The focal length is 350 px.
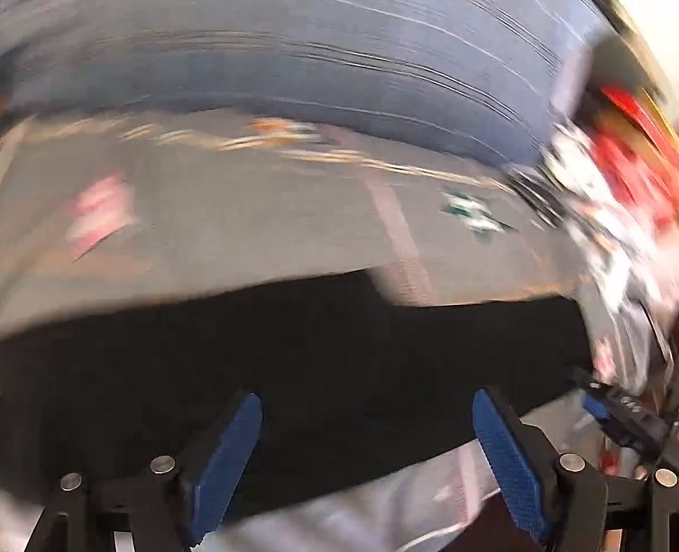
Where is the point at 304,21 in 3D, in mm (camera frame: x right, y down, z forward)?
(-49, -315, 355)

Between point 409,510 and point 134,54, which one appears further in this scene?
point 134,54

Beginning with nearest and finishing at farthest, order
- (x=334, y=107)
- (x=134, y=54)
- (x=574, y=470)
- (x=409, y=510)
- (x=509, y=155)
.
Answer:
(x=574, y=470) → (x=409, y=510) → (x=134, y=54) → (x=334, y=107) → (x=509, y=155)

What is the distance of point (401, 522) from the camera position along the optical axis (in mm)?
226

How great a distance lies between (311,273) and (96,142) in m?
0.27

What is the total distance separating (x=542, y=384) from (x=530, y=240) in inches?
8.51

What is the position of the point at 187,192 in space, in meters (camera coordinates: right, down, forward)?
(-0.133, -0.075, 0.286)

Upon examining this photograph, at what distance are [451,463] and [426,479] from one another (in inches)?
1.14

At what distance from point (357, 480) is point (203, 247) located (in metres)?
0.21

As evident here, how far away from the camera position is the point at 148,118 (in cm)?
32.6

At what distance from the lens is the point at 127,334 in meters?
0.20

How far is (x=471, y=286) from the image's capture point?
13.94 inches

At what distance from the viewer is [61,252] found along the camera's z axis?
0.694 feet

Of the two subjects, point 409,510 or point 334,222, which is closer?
point 409,510

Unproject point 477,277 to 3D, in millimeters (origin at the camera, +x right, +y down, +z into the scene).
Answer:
(149, 1, 364)

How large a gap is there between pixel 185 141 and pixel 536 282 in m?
0.45

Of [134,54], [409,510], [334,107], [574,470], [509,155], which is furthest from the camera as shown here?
[509,155]

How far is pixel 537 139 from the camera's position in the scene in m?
0.58

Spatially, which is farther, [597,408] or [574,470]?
[597,408]

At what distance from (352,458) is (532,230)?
0.43m

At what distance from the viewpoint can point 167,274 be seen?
24.2 cm

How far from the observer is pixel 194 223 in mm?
272

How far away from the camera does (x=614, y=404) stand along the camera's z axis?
30.1 centimetres
